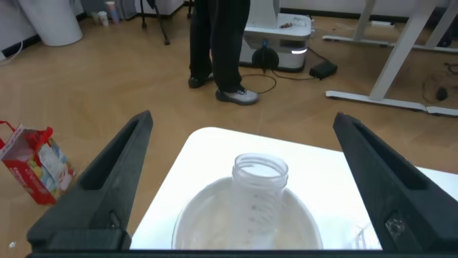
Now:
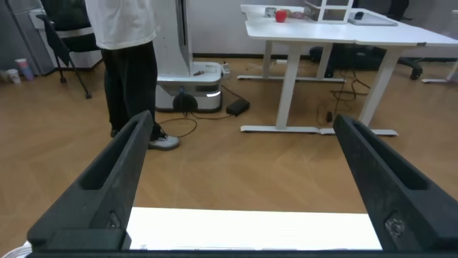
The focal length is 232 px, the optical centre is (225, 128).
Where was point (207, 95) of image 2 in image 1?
[291, 52]
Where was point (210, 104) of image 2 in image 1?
[293, 63]
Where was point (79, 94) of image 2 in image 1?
[159, 41]
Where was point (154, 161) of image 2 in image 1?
[230, 114]
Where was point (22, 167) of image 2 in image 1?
[111, 101]
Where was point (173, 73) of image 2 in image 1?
[259, 23]
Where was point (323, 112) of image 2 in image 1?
[433, 88]
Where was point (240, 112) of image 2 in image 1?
[325, 76]
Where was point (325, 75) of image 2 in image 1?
[439, 43]
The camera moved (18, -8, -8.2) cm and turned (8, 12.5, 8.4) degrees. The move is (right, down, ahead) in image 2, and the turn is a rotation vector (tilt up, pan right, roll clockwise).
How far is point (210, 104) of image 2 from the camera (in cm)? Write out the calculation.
Match in image 1: (293, 63)
Lens distortion: small
Corrected for the turn = (293, 63) rotated by (-8, -12.5, -8.4) degrees = (232, 93)
Shift in x = 232 - 210 = 22 px
Pixels from centre = 232 - 225 = 7 px
Depth = (focal length · move right - pixels from centre · move ahead) / shift = (232 · 18 - 7 · (-8.2)) / 22 = (4176 - (-57.4)) / 22 = 4233.4 / 22 = 192.4 cm
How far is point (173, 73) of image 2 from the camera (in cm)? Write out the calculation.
Match in image 1: (259, 23)
Lens distortion: small
Corrected for the turn = (259, 23) rotated by (-8, -12.5, -8.4) degrees = (195, 60)
Shift in x = 195 - 173 = 22 px
Pixels from centre = 195 - 225 = -30 px
Depth = (focal length · move right - pixels from centre · move ahead) / shift = (232 · 18 - (-30) · (-8.2)) / 22 = (4176 - 246) / 22 = 3930 / 22 = 178.6 cm
